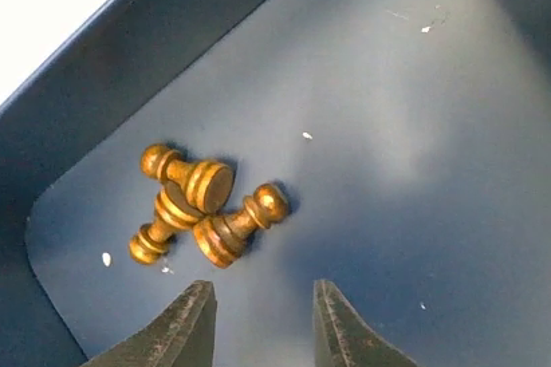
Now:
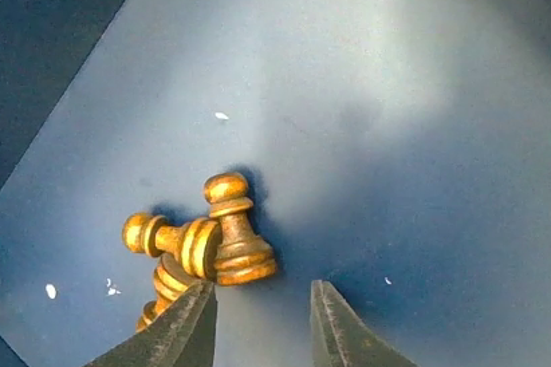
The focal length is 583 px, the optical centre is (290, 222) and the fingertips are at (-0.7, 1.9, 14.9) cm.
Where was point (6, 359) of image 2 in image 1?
[45, 311]
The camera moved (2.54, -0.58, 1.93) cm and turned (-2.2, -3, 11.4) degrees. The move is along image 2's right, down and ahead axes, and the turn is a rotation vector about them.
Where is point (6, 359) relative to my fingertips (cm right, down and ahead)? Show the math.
Match in image 1: (45, 311)
Lens distortion: small
Without the rotation = (45, 311) rotated by (2.2, 3, -11.4) degrees = (101, 329)
Shift in x = 101 - 6 = 95 px
Pixels from centre = 101 - 290 = -189 px
Depth = (focal length × move right - pixels from centre × move ahead) / shift = (583 × 2.54 - (-189) × 1.93) / 95 = (1480.82 - (-364.77)) / 95 = 1845.59 / 95 = 19.4 cm
Right of the camera ≈ -9.6 cm
Down from the camera ≈ 4.6 cm
Offset = (right, down, depth) - fingertips = (-9.6, 4.6, 19.4) - (-0.7, 1.9, 14.9) = (-8.9, 2.7, 4.5) cm
If I closed now, would that point be between the fingertips? no
